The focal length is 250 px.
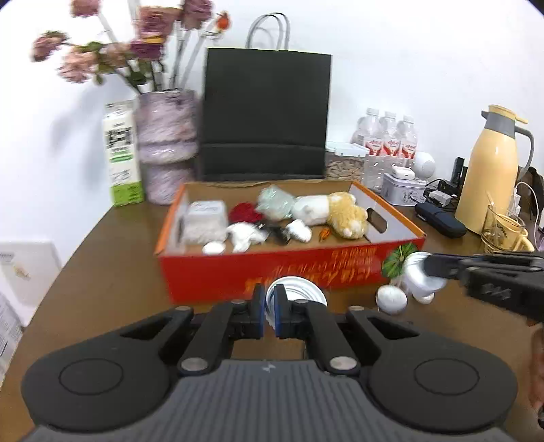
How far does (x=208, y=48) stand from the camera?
1.282 ft

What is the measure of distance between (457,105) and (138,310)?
3.214 feet

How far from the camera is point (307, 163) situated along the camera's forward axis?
519 mm

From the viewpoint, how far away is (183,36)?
33.3 centimetres

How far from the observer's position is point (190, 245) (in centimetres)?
37.1

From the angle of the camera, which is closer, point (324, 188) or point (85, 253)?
point (85, 253)

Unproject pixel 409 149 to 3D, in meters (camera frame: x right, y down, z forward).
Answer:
(0.385, -0.217, 0.602)

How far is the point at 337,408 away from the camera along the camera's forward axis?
1.67 inches

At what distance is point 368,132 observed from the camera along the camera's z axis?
583 millimetres

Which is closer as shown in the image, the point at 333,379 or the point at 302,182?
the point at 333,379

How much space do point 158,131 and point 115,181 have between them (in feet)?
0.529

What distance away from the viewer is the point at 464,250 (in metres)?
0.396

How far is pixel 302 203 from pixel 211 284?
0.764 ft

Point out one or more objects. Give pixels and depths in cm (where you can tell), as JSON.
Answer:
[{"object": "yellow thermos", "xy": [492, 170]}, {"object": "red cardboard box", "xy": [340, 269], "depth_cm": 28.1}, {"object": "black paper bag", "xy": [265, 115], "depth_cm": 46.4}, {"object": "white jar lid", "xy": [300, 293]}, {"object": "dark case", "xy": [439, 219], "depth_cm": 46.1}, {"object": "glass mug", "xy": [502, 231]}]

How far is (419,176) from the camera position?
635 millimetres

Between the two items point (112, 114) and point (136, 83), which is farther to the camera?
point (112, 114)

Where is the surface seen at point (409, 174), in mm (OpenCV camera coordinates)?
(352, -133, 559)

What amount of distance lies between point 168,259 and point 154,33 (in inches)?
13.76
